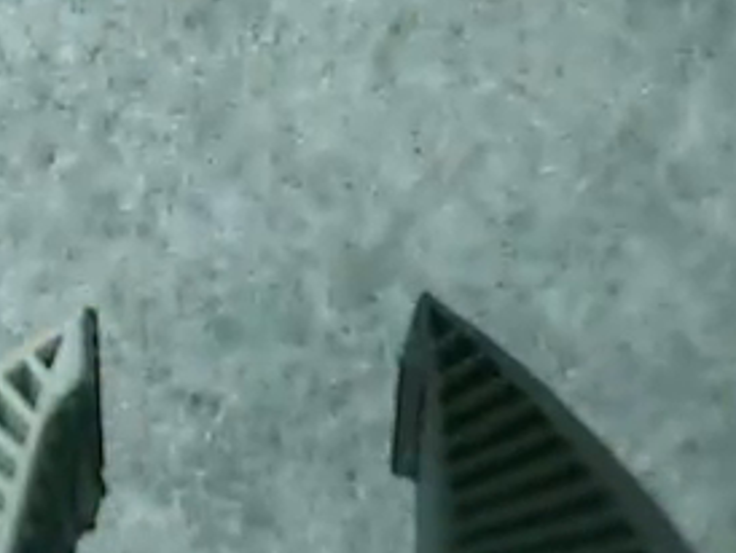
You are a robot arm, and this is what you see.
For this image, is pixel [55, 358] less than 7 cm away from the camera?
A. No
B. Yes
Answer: A
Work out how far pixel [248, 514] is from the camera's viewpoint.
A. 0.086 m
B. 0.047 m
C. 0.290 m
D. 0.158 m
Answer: D
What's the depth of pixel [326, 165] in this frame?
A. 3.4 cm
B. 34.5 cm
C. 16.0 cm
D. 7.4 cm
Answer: C
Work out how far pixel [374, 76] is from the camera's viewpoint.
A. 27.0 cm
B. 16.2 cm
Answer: B
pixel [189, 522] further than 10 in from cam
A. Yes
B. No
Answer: B
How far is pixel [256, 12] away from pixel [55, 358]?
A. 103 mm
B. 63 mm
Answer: B
